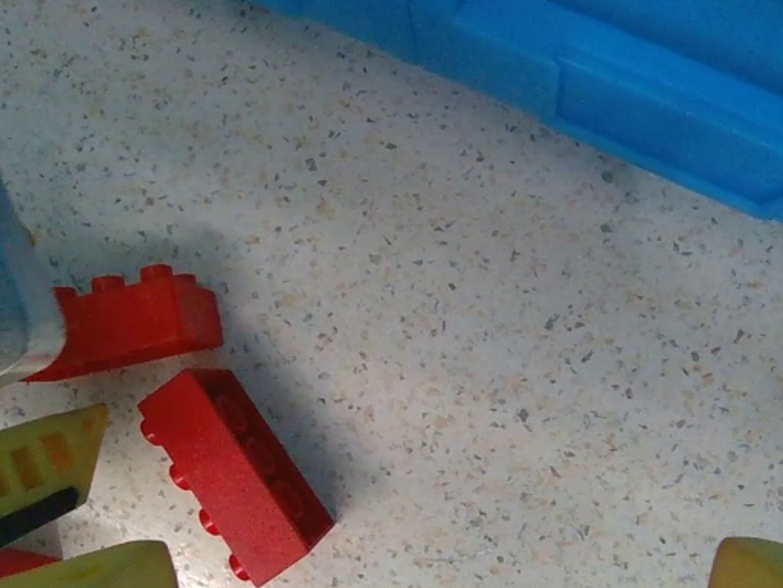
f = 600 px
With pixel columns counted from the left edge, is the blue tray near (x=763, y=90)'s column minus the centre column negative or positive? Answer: positive
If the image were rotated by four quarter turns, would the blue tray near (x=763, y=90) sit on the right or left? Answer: right
